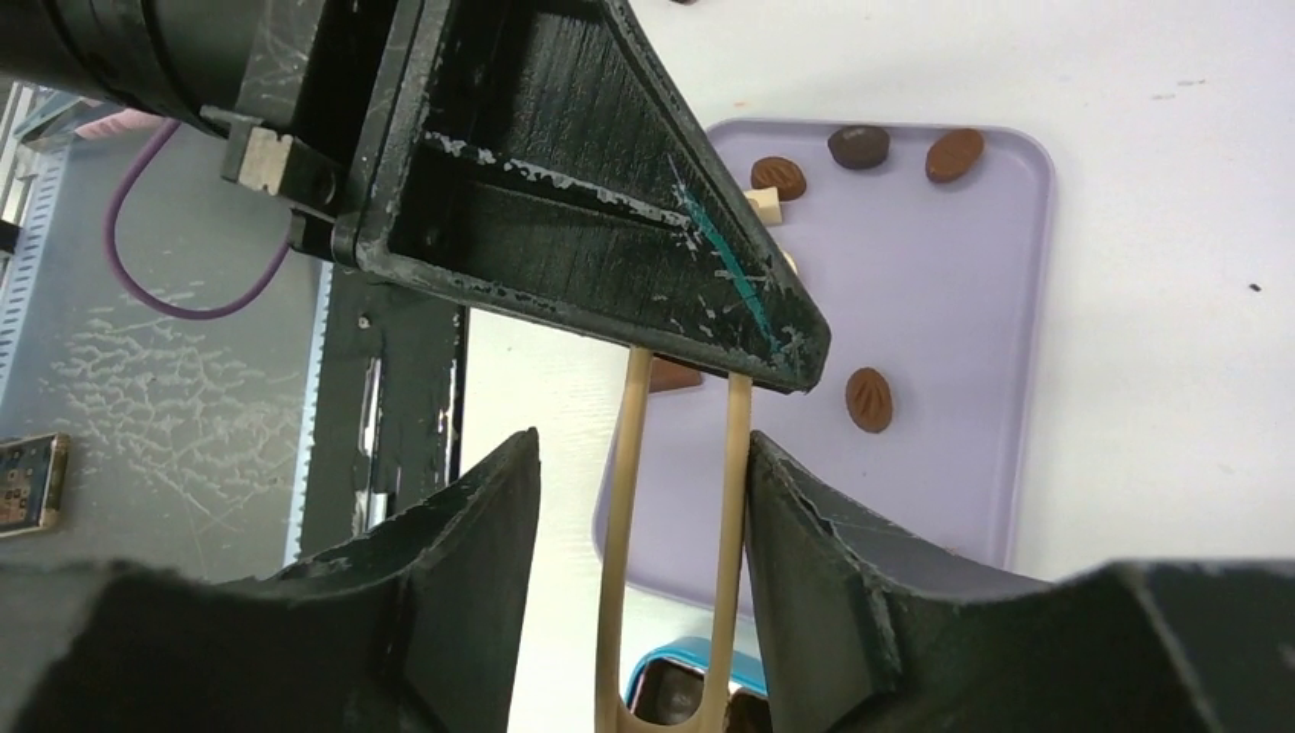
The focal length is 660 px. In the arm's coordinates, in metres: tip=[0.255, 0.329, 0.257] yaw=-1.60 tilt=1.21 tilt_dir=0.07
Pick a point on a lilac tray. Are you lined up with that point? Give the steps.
Lilac tray: pixel (920, 255)
Going straight down, the gripper lands at: (755, 525)
Offset right in the picture ≈ 0.107 m
Offset up in the picture ≈ 0.152 m
Picture right, in the arm's axes = (cos(yaw), sin(yaw)) = (cos(-1.60), sin(-1.60)) = (-0.029, -1.000)
Picture up, in the arm's axes = (-sin(yaw), cos(yaw)) = (1.000, -0.029)
Move = offset right × picture right + offset up × picture up = 0.107 × (-0.029, -1.000) + 0.152 × (1.000, -0.029) = (0.149, -0.111) m
Target = tip + move = (0.255, 0.329) + (0.149, -0.111) = (0.404, 0.218) m
Distance to move = √(0.149² + (-0.111)²) = 0.186 m
Lined up (within 0.02 m)? 0.186 ≥ 0.02, so no
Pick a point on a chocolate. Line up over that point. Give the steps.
Chocolate: pixel (775, 174)
Going straight down, the gripper lands at: (755, 525)
Offset right in the picture ≈ 0.026 m
Offset up in the picture ≈ 0.214 m
Picture right, in the arm's axes = (cos(yaw), sin(yaw)) = (cos(-1.60), sin(-1.60)) = (-0.029, -1.000)
Picture up, in the arm's axes = (-sin(yaw), cos(yaw)) = (1.000, -0.029)
Move = offset right × picture right + offset up × picture up = 0.026 × (-0.029, -1.000) + 0.214 × (1.000, -0.029) = (0.213, -0.032) m
Target = tip + move = (0.255, 0.329) + (0.213, -0.032) = (0.468, 0.297) m
Distance to move = √(0.213² + (-0.032)²) = 0.215 m
Lined up to begin with (within 0.02 m)? 0.215 ≥ 0.02, so no
